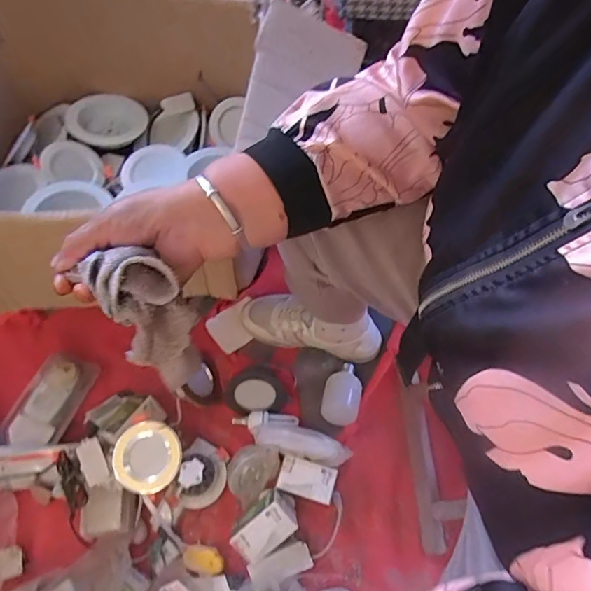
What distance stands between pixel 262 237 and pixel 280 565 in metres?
0.524

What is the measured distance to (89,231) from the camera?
1.103ft

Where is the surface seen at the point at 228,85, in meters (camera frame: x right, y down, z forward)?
(-0.120, -0.377, 0.845)

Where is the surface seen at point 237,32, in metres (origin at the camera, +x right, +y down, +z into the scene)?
(-0.092, -0.412, 0.736)

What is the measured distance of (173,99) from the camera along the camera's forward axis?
32.38 inches

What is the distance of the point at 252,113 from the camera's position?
59.0 cm

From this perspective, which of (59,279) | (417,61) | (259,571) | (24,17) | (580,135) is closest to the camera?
(580,135)

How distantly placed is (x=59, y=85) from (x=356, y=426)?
82.4cm

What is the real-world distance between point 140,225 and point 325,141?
0.145 metres

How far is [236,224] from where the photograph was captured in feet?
1.105

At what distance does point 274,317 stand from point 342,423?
206 mm

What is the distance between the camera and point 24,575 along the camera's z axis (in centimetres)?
67.1

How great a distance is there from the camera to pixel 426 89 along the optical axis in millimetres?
315

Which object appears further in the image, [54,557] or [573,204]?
[54,557]

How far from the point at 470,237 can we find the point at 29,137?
2.781 ft

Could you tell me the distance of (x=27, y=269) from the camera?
2.015ft

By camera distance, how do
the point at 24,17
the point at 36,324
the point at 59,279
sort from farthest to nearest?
1. the point at 36,324
2. the point at 24,17
3. the point at 59,279

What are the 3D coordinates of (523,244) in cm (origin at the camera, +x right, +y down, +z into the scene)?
(11.3, -2.6, 23.3)

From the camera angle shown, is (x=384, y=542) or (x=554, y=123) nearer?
(x=554, y=123)

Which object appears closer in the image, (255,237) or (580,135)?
(580,135)

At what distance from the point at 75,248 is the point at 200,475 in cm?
43.4

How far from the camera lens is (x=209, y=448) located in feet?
2.431

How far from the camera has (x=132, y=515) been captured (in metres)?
0.677
